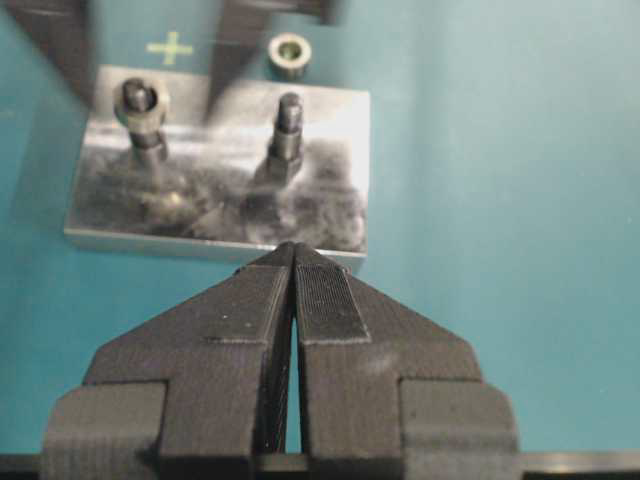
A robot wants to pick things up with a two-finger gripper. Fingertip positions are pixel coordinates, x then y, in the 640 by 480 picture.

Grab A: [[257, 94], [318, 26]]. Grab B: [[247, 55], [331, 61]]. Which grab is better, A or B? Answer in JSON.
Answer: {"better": "B", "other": "blocked"}

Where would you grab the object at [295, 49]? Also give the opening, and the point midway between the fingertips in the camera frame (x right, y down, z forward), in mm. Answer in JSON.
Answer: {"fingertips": [[251, 55], [327, 63]], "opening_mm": 46, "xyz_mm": [-11, -107, 388]}

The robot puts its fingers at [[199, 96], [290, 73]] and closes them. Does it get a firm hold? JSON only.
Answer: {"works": false, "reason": "misses"}

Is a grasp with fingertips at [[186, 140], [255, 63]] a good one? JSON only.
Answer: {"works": false, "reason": "misses"}

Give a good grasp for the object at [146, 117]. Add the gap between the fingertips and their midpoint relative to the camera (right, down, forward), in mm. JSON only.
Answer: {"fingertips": [[95, 123], [193, 102]], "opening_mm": 48, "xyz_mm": [-80, -60, 309]}

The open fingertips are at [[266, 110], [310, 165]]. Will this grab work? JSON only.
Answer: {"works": true}

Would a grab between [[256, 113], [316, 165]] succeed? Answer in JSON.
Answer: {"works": true}

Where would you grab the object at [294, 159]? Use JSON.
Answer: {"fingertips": [[251, 134], [323, 142]]}

